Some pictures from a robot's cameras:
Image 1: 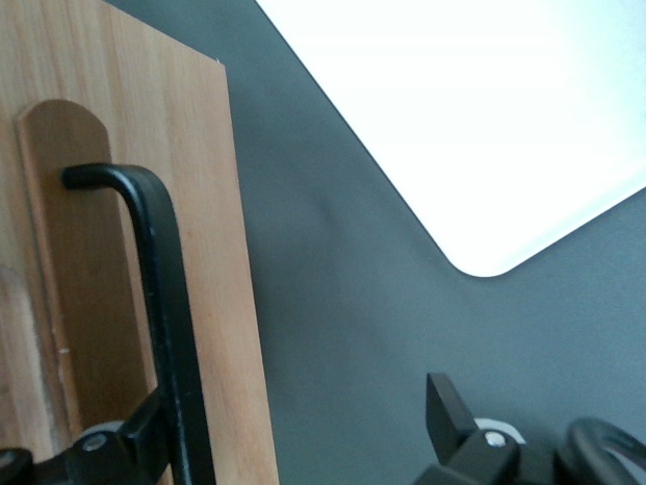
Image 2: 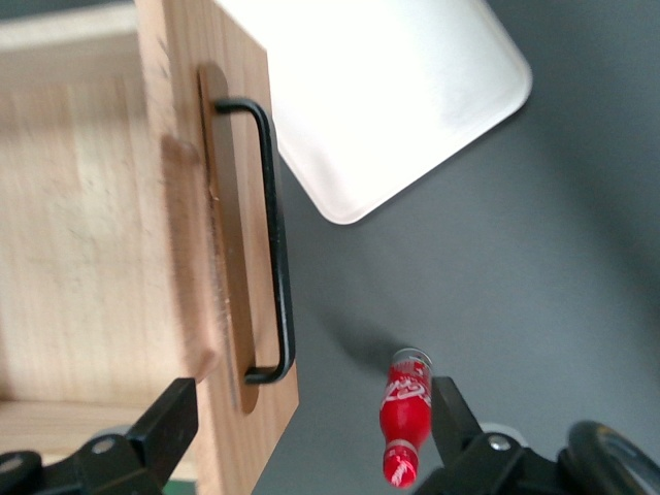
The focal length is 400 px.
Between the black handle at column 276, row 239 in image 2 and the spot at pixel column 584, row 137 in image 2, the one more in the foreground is the black handle at column 276, row 239 in image 2.
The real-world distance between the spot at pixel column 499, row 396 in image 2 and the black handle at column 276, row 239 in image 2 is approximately 0.419 metres.
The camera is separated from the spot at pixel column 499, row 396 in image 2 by 0.485 metres.
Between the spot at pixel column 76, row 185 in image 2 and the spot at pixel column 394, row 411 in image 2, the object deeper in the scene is the spot at pixel column 394, row 411 in image 2.
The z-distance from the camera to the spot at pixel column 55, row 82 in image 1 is 0.135 metres.
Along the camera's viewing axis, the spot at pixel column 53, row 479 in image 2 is 0.093 metres out.
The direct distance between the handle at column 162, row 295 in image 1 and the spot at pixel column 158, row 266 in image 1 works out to 0.008 metres.
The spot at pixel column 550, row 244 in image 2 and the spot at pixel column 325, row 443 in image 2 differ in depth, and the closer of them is the spot at pixel column 550, row 244 in image 2.
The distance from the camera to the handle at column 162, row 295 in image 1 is 0.114 metres.
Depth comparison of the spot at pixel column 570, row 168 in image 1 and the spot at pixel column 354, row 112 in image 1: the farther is the spot at pixel column 354, row 112 in image 1.
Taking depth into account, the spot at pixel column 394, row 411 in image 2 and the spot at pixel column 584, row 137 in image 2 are 0.352 metres apart.
